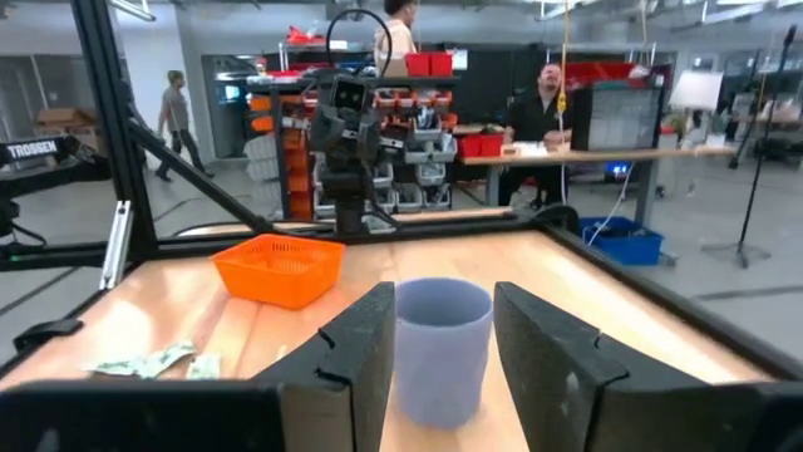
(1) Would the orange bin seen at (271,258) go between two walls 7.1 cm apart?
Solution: no
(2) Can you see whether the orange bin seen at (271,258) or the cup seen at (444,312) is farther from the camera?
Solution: the orange bin
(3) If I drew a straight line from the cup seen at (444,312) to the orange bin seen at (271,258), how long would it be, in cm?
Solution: 35.3 cm
